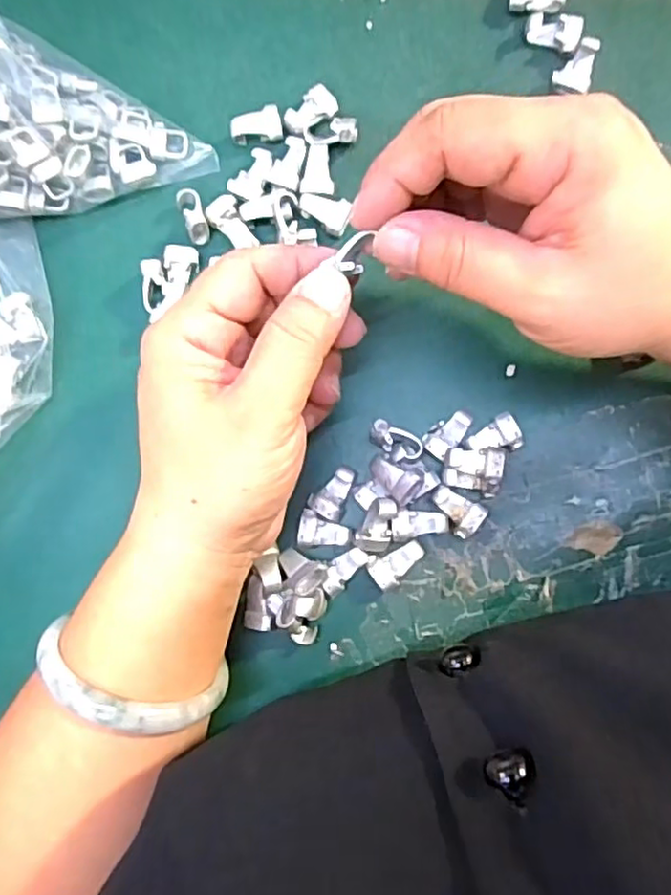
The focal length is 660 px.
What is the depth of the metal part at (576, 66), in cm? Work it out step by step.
Endpoints: (584, 37), (570, 93)
Actual span ≈ 2.4 cm
Span in pixels = √((584 - 570)² + (93 - 37)²) = 58 px
Depth = focal length · actual span / span in pixels = 660 · 2.4 / 58 = 27.3 cm
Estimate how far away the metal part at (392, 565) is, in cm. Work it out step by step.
Endpoints: (371, 578), (424, 550)
Actual span ≈ 2.4 cm
Span in pixels = √((424 - 371)² + (578 - 550)²) = 60 px
Depth = focal length · actual span / span in pixels = 660 · 2.4 / 60 = 26.4 cm
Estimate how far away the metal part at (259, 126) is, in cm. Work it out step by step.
Endpoints: (229, 126), (282, 126)
Actual span ≈ 2.4 cm
Span in pixels = 282 - 229 = 53 px
Depth = focal length · actual span / span in pixels = 660 · 2.4 / 53 = 29.9 cm
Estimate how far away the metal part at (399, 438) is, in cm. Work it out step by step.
Endpoints: (370, 430), (421, 456)
Actual span ≈ 2.3 cm
Span in pixels = √((421 - 370)² + (456 - 430)²) = 57 px
Depth = focal length · actual span / span in pixels = 660 · 2.3 / 57 = 26.6 cm
